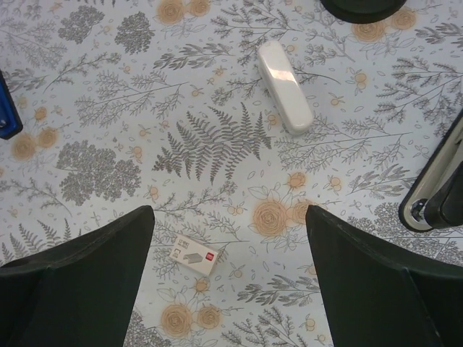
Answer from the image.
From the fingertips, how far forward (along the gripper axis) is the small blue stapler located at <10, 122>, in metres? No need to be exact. The small blue stapler located at <10, 122> is 0.24m ahead.
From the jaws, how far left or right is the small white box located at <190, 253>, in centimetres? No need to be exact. 5cm to the left to line up with the small white box located at <190, 253>.
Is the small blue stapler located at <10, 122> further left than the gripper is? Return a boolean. True
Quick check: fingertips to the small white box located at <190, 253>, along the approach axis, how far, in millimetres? Around 66mm to go.
